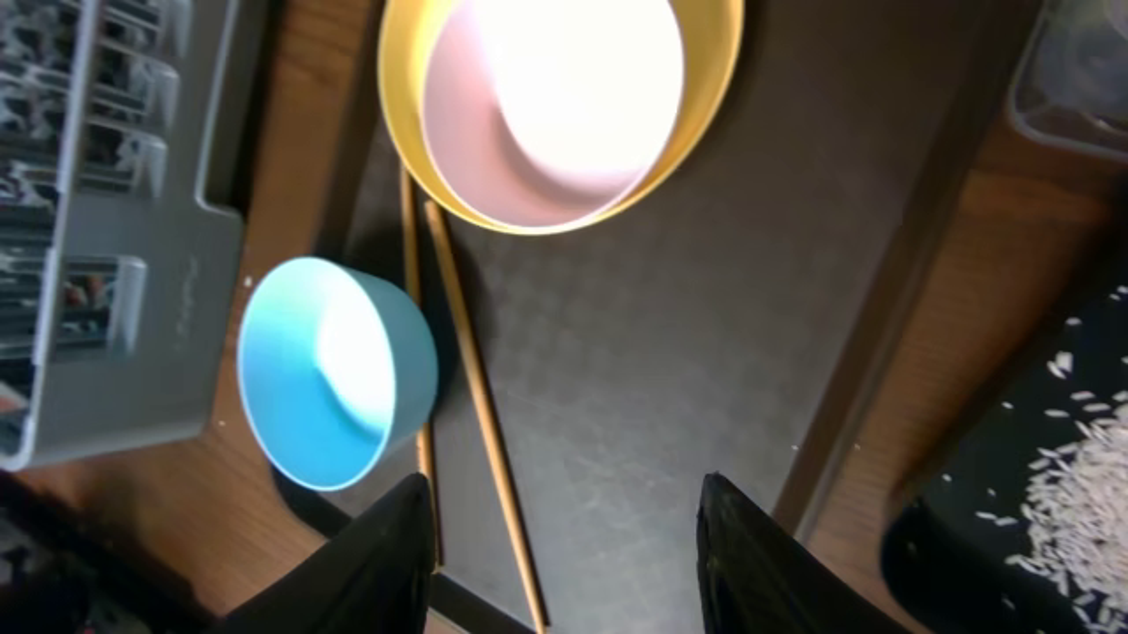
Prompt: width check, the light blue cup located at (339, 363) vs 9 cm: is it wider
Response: Yep

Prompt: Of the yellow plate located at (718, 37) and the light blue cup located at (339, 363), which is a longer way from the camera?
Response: The light blue cup

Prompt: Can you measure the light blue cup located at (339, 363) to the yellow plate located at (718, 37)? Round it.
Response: 27 cm

